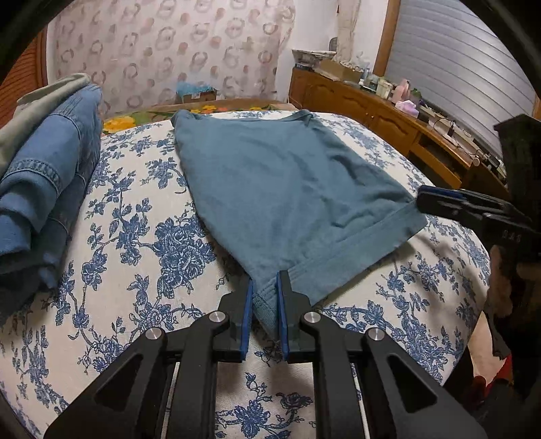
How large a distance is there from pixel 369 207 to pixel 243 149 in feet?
0.500

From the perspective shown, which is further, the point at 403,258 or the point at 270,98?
the point at 270,98

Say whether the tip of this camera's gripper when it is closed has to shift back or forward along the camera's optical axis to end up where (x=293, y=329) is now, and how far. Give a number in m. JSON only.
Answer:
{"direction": "back", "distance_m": 0.057}

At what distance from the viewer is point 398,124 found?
101.7 cm

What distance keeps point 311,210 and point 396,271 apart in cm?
9.6

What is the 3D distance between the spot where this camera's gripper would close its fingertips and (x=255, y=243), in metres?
0.031

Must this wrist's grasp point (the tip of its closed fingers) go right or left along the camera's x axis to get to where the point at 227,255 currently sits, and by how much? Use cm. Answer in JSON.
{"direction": "left", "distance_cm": 2.6}

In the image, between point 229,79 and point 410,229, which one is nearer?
point 410,229

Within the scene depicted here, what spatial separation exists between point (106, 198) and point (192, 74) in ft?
6.165

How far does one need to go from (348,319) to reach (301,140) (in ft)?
0.747

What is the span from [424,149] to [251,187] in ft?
4.175

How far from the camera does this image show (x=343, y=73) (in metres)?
1.284

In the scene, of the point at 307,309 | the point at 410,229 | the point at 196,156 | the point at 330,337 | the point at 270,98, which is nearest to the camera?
the point at 330,337

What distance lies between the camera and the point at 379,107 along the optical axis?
1.101 m

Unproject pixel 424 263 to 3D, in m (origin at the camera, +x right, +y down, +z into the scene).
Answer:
(0.162, 0.037, 0.165)

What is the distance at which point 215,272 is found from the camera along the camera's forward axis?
136mm

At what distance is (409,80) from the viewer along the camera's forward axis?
3.547 feet

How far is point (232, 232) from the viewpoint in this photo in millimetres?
153

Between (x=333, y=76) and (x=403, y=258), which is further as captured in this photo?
(x=333, y=76)

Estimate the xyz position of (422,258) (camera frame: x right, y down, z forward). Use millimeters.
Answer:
(162, 33, 169)

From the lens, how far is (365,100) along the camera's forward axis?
1.180 metres

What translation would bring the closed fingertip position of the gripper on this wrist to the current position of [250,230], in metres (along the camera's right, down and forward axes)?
(-0.011, -0.032, 0.027)

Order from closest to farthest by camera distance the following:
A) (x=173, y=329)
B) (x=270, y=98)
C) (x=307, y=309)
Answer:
(x=307, y=309) → (x=173, y=329) → (x=270, y=98)

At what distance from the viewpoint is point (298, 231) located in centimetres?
16.3

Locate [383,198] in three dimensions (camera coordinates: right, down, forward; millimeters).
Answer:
(131, -32, 203)

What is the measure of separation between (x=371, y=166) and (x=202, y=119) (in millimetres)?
249

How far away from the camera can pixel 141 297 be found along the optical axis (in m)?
0.115
